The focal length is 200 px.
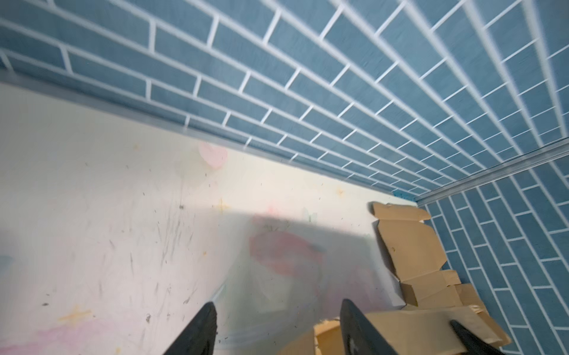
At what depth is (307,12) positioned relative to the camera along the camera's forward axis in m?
0.240

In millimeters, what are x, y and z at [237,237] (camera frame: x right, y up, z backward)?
(-65, -67, -329)

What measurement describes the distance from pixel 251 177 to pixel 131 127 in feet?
0.667

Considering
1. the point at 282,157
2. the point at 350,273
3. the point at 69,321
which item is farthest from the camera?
the point at 282,157

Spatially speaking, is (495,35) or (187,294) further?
(495,35)

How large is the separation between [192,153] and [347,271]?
0.385m

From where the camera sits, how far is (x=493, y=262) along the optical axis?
0.642 metres

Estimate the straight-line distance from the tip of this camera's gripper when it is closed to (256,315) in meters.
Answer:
0.237

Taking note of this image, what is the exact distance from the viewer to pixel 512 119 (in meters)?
0.448

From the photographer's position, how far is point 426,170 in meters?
0.632

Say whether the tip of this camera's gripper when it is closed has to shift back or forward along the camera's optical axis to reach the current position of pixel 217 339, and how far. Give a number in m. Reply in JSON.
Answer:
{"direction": "forward", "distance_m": 0.166}

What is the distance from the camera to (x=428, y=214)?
739 millimetres

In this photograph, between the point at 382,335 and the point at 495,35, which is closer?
the point at 382,335

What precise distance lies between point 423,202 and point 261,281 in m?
0.809

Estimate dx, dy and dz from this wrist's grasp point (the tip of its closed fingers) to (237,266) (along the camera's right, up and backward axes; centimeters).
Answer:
(-6.1, -5.4, -21.7)

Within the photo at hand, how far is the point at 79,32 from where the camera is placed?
0.781 feet

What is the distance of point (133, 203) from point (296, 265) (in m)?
0.274

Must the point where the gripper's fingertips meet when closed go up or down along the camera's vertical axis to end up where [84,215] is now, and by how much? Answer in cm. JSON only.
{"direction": "up", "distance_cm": 2.8}

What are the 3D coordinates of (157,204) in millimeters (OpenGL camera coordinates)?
(-170, -14, -284)

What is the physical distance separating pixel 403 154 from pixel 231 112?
45.8cm

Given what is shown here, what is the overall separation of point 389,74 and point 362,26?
9.7 centimetres

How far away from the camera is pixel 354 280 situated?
436mm

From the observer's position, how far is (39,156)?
23.5cm

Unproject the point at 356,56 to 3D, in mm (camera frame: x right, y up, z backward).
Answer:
(117, 189, -292)

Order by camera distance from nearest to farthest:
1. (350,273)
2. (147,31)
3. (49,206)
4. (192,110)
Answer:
(49,206) → (147,31) → (192,110) → (350,273)

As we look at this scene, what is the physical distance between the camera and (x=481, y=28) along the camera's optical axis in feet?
0.899

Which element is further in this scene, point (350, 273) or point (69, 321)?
point (350, 273)
